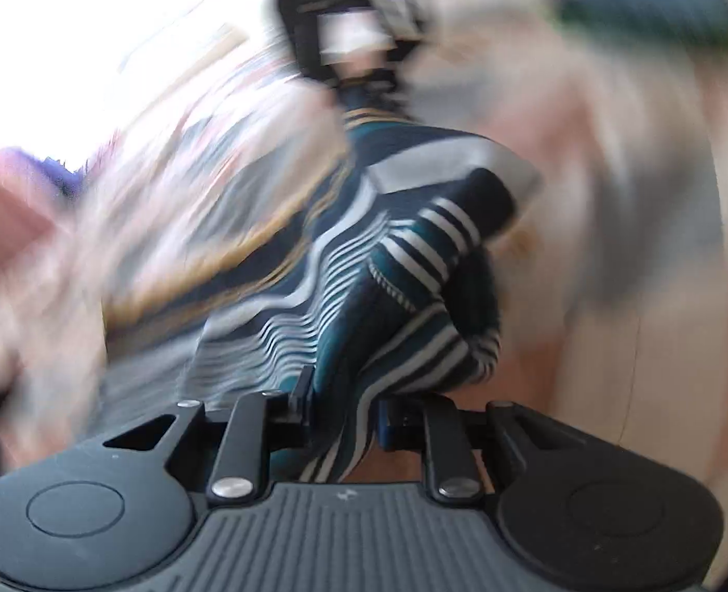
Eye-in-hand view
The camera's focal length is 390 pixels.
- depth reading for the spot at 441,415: 3.6 inches
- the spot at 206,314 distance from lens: 13.9 inches
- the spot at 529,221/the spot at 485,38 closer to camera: the spot at 529,221
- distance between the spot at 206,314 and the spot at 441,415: 12.3 inches
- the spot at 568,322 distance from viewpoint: 8.4 inches
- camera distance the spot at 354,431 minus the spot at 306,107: -15.8 inches
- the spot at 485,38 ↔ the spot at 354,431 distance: 18.4 inches
